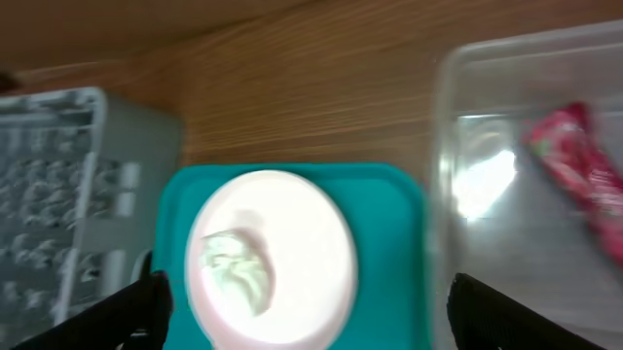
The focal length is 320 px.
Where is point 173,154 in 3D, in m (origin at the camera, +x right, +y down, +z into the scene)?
(-0.169, -0.025, 0.396)

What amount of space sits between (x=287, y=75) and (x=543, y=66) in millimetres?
242

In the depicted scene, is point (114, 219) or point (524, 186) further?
point (114, 219)

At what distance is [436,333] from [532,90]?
0.199 m

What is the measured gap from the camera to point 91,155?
0.310m

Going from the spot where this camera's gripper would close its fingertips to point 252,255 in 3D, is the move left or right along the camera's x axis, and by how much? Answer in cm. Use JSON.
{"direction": "left", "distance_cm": 5.7}

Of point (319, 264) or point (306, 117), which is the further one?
point (306, 117)

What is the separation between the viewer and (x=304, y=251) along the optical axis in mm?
307

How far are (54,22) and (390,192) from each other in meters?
0.466

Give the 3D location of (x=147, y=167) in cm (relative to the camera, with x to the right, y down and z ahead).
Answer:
(-18.6, -0.7, 36.2)

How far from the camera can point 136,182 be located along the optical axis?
1.155 ft

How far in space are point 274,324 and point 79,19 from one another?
0.435 metres

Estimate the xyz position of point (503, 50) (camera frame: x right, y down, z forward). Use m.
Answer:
(0.110, -0.070, 0.177)

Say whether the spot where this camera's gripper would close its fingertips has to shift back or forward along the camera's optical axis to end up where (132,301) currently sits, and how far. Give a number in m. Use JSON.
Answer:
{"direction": "back", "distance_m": 0.019}

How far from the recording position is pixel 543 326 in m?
0.062

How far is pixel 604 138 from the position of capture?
230 mm

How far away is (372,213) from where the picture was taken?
0.964ft

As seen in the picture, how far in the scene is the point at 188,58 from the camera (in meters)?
0.423

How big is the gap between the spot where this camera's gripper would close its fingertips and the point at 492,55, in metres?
0.170

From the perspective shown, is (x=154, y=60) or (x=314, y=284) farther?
(x=154, y=60)

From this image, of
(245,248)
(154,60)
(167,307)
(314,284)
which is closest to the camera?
(167,307)

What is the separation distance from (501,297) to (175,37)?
0.474 m

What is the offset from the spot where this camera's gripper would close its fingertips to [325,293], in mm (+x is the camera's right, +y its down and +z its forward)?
(16, 75, 196)

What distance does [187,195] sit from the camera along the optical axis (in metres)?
0.381

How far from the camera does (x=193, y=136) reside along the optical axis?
39.9cm

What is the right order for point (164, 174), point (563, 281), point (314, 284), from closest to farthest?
point (563, 281), point (314, 284), point (164, 174)

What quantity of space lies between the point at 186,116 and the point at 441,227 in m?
0.330
